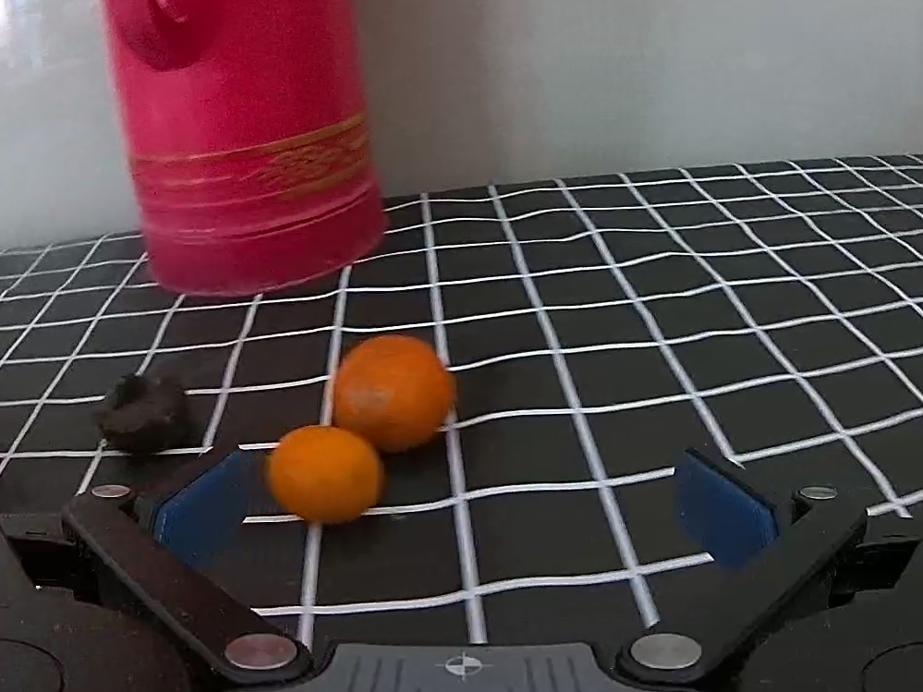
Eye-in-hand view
(1) In image coordinates where x increases rightward, what sign, negative or positive, does the horizontal displacement from the small black wrinkled fruit near 146,414 to the small round orange mandarin near 326,474 have?
[A] negative
[B] positive
Solution: B
(2) To crop this photo so the small black wrinkled fruit near 146,414 stays in but the larger mandarin near 393,392 is cut off, which side should I trim from, left or right?
[A] left
[B] right
Solution: B
